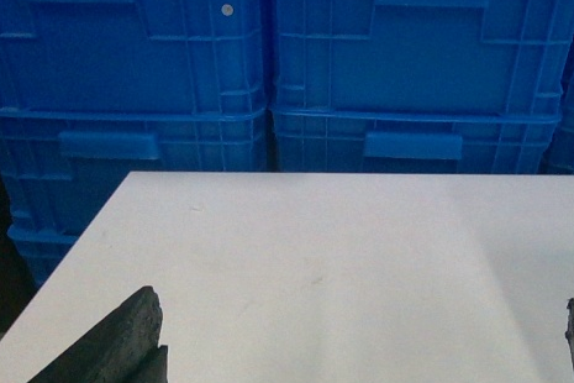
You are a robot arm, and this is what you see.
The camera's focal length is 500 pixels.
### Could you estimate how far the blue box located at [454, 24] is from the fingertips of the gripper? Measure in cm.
44.4

